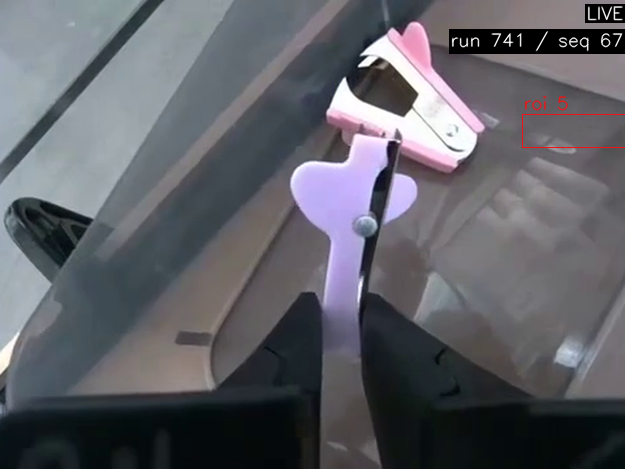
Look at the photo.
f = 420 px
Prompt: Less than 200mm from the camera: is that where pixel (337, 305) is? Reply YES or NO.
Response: YES

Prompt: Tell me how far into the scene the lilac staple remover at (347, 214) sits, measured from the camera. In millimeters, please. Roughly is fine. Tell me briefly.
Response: From where the picture was taken, the lilac staple remover at (347, 214) is about 100mm away.

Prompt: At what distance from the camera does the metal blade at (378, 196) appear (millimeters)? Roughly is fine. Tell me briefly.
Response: The camera is separated from the metal blade at (378, 196) by 100mm.

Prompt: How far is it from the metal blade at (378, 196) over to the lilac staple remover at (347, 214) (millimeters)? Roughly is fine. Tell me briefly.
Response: Between the metal blade at (378, 196) and the lilac staple remover at (347, 214), the distance is 9mm.

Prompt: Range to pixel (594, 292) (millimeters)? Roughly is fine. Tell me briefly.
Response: The depth of pixel (594, 292) is 142mm.

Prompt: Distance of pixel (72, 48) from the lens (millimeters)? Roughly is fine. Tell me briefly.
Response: The z-distance from the camera to pixel (72, 48) is 1643mm.

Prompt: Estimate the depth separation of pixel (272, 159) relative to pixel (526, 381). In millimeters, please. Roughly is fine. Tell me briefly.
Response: Taking pixel (526, 381) as the reference, pixel (272, 159) is farther away by 35mm.

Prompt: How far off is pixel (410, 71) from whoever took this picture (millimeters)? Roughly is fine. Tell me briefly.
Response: Pixel (410, 71) appears at a camera distance of 156mm.

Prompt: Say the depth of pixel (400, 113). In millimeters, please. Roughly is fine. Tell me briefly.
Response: Pixel (400, 113) is at a depth of 159mm.

